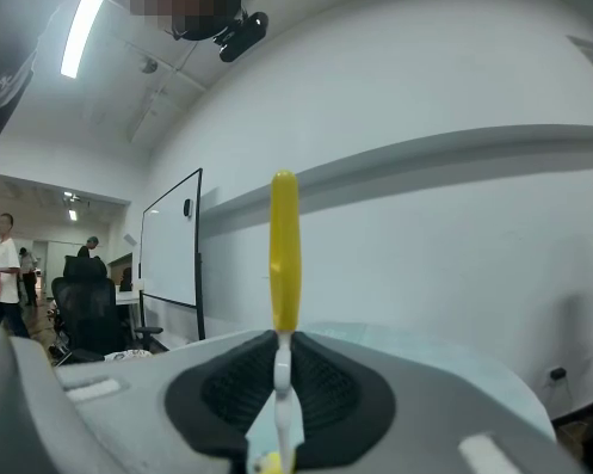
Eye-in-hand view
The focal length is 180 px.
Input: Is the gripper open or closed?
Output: The gripper is closed around a thin object.
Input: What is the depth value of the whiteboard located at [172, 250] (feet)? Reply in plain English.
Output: Looking through the camera, the whiteboard located at [172, 250] is about 4.0 feet away.
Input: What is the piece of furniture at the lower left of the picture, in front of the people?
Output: It is an office chair.
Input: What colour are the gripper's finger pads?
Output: Black
